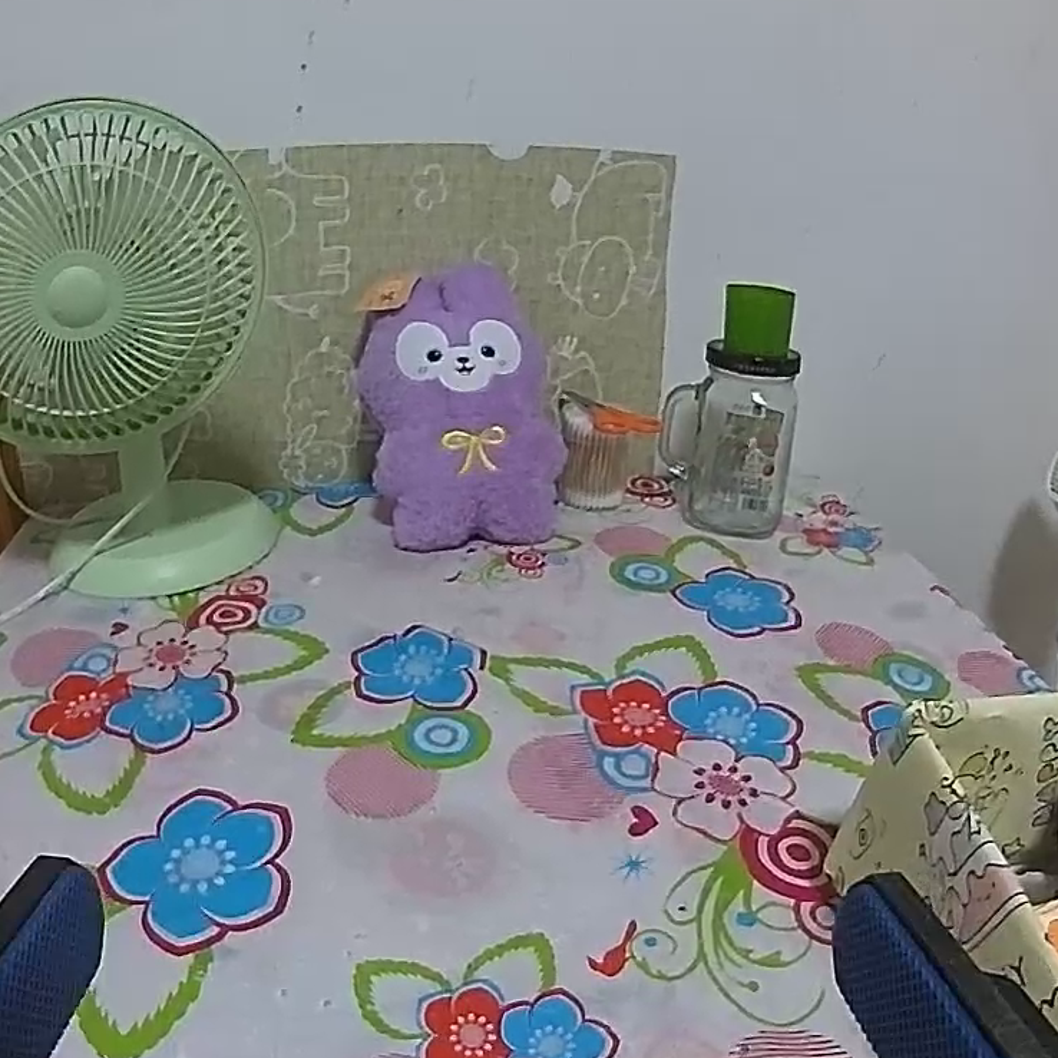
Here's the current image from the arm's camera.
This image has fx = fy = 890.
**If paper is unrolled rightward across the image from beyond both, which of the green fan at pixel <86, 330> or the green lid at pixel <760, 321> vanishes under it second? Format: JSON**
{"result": "the green lid"}

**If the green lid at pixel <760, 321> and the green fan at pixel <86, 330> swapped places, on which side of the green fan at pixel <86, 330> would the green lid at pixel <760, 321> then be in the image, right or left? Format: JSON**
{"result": "left"}

